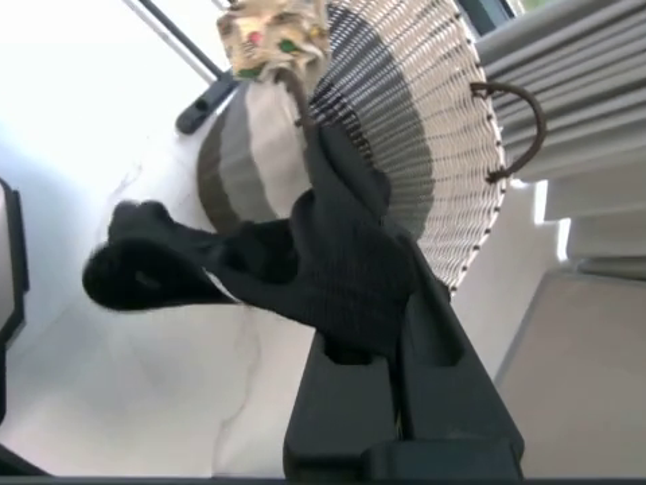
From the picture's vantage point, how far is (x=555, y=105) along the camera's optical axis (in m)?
1.039

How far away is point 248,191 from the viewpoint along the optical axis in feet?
2.181

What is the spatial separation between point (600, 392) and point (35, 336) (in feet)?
4.227

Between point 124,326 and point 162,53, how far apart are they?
1.732 ft

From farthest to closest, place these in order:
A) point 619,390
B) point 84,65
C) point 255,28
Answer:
1. point 619,390
2. point 84,65
3. point 255,28

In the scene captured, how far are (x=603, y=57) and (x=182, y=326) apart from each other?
106.8cm

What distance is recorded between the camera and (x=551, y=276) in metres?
1.372

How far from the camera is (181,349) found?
880mm

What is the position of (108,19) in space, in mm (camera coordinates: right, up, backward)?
(-390, 406, -797)

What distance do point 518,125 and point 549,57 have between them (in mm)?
185

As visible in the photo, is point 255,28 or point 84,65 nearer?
point 255,28

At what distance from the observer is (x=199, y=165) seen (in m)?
0.864

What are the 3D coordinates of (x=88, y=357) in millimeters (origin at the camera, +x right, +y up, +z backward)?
(-428, -210, -800)

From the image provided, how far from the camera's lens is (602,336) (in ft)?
3.852

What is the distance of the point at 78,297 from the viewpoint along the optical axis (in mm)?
795

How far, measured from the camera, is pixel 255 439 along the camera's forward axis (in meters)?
0.943

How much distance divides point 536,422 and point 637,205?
0.652 metres

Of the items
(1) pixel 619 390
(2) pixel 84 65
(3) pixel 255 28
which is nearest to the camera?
(3) pixel 255 28

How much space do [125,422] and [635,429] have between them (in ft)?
3.725

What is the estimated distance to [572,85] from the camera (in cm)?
98.7

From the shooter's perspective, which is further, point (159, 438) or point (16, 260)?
point (159, 438)

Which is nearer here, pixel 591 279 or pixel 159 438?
pixel 159 438

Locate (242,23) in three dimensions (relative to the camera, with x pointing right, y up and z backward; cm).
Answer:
(-8.1, 22.1, -44.1)
